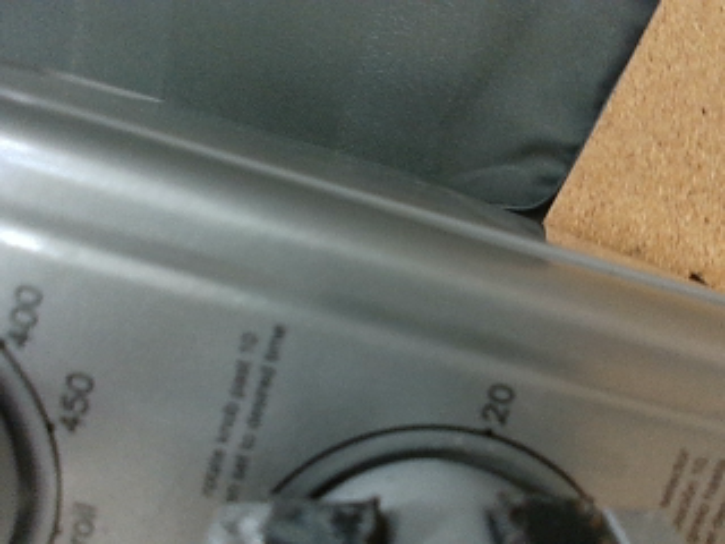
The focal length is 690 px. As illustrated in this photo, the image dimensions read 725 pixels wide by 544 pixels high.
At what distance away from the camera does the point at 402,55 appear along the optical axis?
0.320 m

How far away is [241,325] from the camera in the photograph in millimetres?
68

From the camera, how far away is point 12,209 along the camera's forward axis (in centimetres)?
6.6

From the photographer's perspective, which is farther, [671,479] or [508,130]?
[508,130]

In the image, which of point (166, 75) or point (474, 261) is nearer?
point (474, 261)

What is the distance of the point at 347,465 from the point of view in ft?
0.237

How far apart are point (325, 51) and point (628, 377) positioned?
0.279 metres

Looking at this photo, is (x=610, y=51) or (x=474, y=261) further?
(x=610, y=51)

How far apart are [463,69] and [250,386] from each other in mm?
278

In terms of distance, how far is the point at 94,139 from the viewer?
0.225 ft

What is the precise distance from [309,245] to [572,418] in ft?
0.106

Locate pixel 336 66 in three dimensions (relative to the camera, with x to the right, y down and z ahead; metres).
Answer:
(-0.018, -0.096, 0.325)

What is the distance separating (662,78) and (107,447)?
0.845 feet

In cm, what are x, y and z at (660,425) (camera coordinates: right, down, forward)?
(3.0, 1.6, 7.3)

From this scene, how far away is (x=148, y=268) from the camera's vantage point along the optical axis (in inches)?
2.63

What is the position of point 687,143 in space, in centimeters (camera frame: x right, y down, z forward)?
(10.9, -4.4, 24.2)

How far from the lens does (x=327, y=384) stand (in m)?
0.070

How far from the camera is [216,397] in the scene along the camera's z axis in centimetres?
6.9

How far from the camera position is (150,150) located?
7.0cm

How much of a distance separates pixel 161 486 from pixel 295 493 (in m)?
0.014
